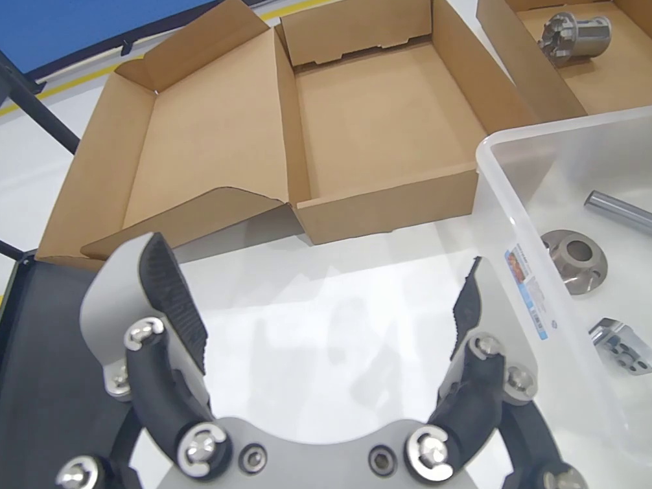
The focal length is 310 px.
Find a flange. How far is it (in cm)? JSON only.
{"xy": [575, 258], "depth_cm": 23.4}
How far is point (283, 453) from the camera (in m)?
0.061
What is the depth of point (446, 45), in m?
0.359
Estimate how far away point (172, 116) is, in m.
0.388
